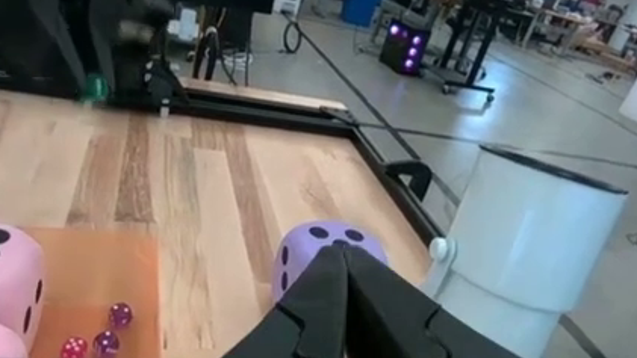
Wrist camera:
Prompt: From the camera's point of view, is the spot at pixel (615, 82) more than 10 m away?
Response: no

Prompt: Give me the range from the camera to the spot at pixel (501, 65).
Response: 5.81 m

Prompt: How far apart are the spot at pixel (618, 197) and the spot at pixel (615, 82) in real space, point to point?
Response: 6.15 m

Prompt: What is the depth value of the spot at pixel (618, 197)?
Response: 0.34 m

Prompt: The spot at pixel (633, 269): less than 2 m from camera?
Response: no

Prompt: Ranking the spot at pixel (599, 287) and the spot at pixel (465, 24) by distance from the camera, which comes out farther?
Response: the spot at pixel (465, 24)

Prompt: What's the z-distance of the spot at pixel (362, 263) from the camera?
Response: 0.09 m

